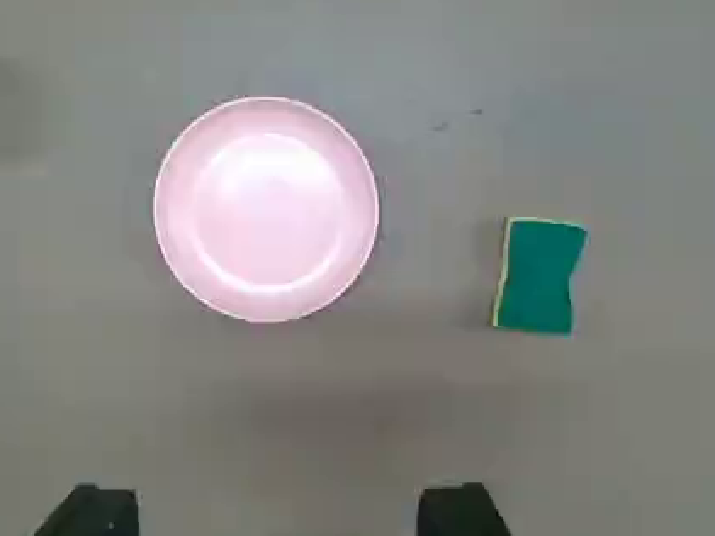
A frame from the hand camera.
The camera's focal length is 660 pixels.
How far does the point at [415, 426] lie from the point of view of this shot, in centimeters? The camera is 63cm from the point at [415, 426].
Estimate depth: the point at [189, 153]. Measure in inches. About 23in from the camera.
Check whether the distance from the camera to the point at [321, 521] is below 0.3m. Nope
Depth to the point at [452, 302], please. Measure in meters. That's 0.62m.
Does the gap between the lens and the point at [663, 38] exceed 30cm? Yep
